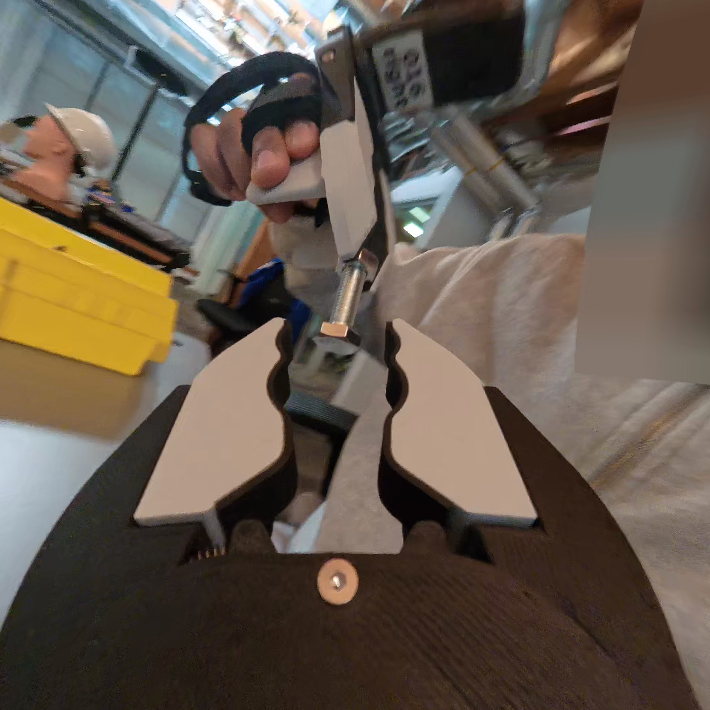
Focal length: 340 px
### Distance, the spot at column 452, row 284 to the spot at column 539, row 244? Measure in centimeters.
~8.6 centimeters.

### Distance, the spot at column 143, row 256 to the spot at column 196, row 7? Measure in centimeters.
~374.2 centimeters.

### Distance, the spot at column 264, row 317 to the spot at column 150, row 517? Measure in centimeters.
~252.6 centimeters.

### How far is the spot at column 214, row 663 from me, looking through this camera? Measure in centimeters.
~4.3 centimeters.

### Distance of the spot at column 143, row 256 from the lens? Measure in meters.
~1.522 meters.

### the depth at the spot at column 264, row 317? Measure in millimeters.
~2491 millimeters.

